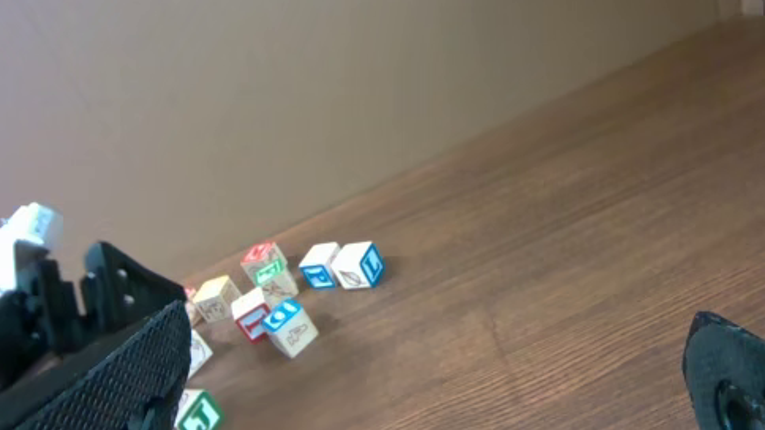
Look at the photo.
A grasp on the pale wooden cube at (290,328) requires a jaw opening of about 4 cm.
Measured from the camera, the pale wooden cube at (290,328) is 41 cm away.
